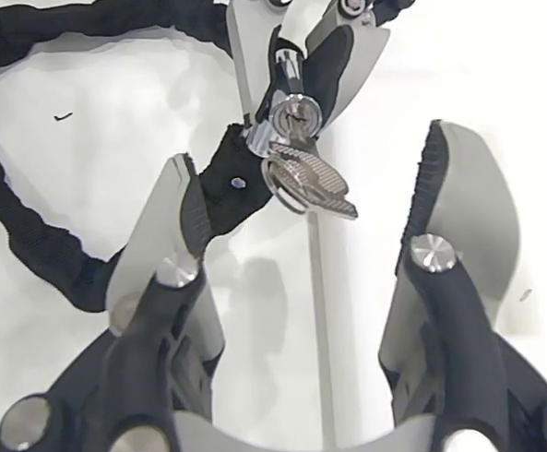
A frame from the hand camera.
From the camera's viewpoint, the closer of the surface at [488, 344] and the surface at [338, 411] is the surface at [488, 344].
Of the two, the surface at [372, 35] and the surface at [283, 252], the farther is the surface at [283, 252].
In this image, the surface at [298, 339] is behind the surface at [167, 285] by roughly 7 in.
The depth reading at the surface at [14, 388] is 9 in.
